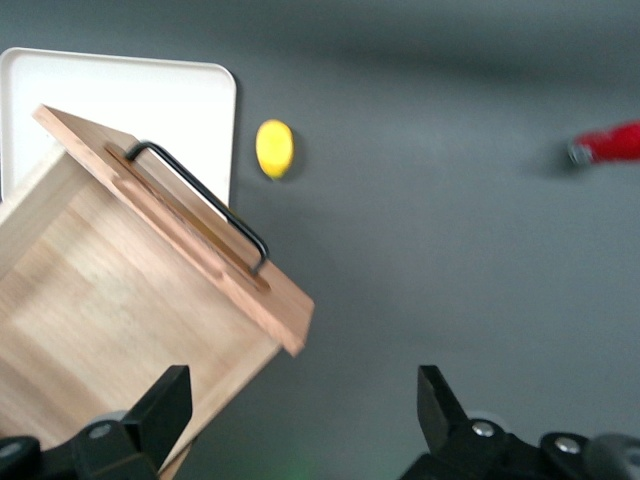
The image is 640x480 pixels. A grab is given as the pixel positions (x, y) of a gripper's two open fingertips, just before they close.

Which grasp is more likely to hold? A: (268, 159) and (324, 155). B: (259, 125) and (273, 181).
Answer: B

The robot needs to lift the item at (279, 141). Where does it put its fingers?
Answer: [[254, 151], [300, 150]]

